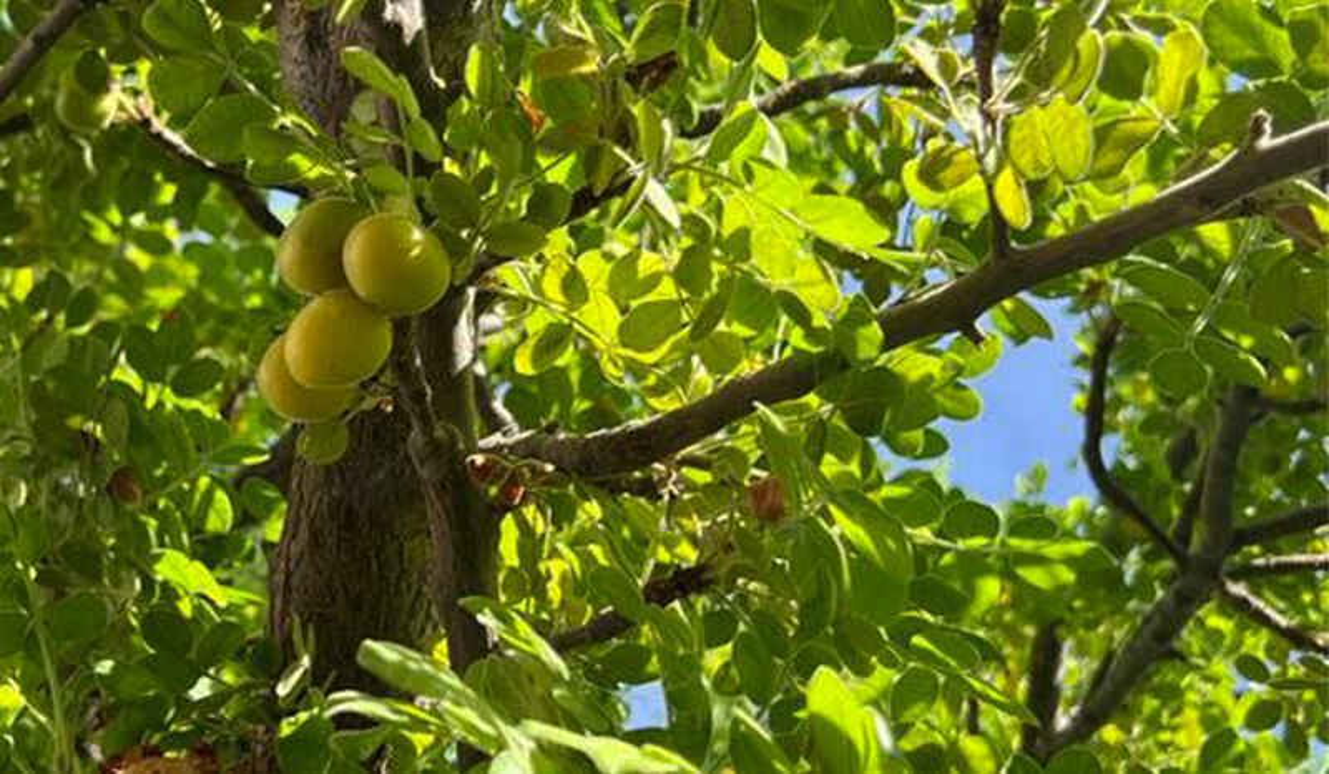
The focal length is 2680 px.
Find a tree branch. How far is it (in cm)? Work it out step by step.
Position in the image: (1178, 590)
Endpoints: (1045, 759), (1251, 391)
Apparent size = √((1251 - 1045)² + (759 - 391)²) = 422 px
True size ≈ 23.6 cm
Distance = focal length · true size / apparent size = 2680 · 23.6 / 422 = 149.9 cm
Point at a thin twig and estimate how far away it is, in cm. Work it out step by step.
Position in the image: (1097, 445)
Endpoints: (1098, 333), (1178, 563)
Apparent size = √((1178 - 1098)² + (563 - 333)²) = 244 px
True size ≈ 13.5 cm
Distance = focal length · true size / apparent size = 2680 · 13.5 / 244 = 148.3 cm
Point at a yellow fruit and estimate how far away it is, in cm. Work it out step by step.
Position in the image: (396, 264)
Endpoints: (348, 236), (446, 291)
Apparent size = √((446 - 348)² + (291 - 236)²) = 112 px
True size ≈ 3.5 cm
Distance = focal length · true size / apparent size = 2680 · 3.5 / 112 = 83.8 cm
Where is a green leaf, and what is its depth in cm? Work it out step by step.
Position in the image: (436, 688)
Endpoints: (364, 641), (504, 738)
Apparent size = √((504 - 364)² + (738 - 641)²) = 170 px
True size ≈ 4.4 cm
Distance = focal length · true size / apparent size = 2680 · 4.4 / 170 = 69.4 cm
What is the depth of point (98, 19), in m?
1.248
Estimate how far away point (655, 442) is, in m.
0.947
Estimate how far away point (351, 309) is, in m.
0.864
